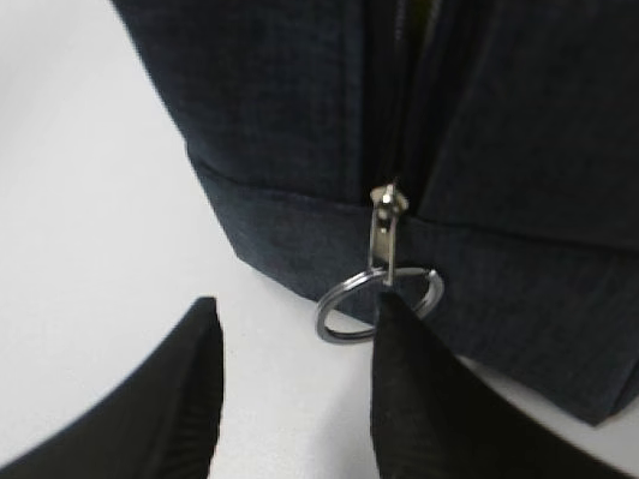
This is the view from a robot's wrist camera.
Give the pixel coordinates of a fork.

Not in view

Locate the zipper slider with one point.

[388, 223]

